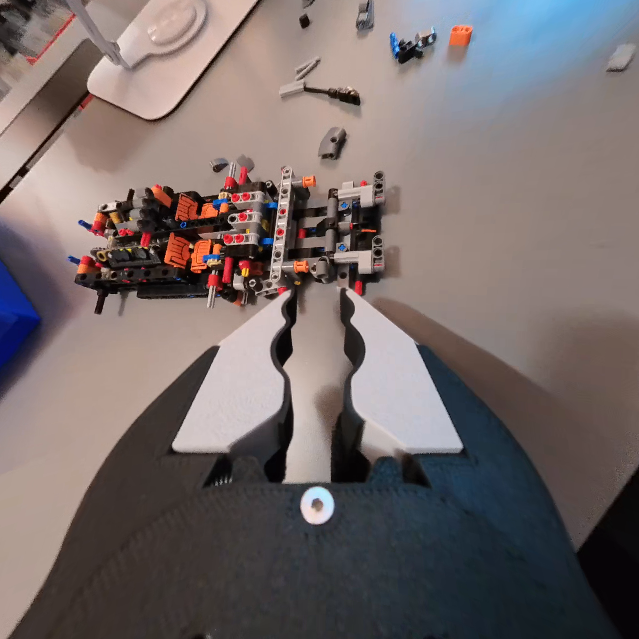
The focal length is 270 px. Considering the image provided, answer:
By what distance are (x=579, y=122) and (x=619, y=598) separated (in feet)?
0.854

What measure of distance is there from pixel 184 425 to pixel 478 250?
0.185 metres

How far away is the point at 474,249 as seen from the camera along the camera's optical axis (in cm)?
17.2

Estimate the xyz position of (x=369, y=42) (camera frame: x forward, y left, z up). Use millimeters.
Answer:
(237, -44, 245)

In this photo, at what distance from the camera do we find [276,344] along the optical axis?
0.094 metres

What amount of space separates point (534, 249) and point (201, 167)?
0.276m

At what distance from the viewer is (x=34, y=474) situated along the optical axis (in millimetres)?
214

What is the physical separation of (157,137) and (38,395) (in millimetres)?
269

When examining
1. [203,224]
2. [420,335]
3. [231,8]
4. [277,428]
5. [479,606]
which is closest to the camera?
[479,606]

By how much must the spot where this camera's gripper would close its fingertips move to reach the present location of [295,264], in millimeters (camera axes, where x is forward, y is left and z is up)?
(20, 16, 20)

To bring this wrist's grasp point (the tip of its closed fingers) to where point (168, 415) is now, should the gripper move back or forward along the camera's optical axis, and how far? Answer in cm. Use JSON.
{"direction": "back", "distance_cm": 8.2}

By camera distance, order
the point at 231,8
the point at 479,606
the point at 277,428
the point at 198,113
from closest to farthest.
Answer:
the point at 479,606 < the point at 277,428 < the point at 198,113 < the point at 231,8

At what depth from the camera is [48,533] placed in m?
0.198

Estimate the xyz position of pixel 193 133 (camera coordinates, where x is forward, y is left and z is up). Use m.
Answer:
(0.266, 0.125, 0.185)

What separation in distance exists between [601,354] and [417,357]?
12.9 centimetres

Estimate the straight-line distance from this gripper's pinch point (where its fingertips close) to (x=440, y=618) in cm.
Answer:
12.9

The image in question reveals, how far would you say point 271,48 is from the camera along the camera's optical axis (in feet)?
0.878

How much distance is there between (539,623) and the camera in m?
0.037

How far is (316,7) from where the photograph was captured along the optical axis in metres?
0.265

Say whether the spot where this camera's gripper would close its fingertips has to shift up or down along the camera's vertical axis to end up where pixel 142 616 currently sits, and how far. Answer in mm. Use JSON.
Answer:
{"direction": "down", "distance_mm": 57}

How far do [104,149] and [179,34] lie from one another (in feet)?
0.496

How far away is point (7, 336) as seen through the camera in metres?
0.233

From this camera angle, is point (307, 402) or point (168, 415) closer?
point (168, 415)

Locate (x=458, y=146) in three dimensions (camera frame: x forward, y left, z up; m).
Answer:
(0.192, -0.099, 0.123)

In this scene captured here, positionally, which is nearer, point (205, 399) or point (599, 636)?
point (599, 636)

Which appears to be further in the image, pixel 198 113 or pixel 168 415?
pixel 198 113

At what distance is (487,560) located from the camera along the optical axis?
1.68 inches
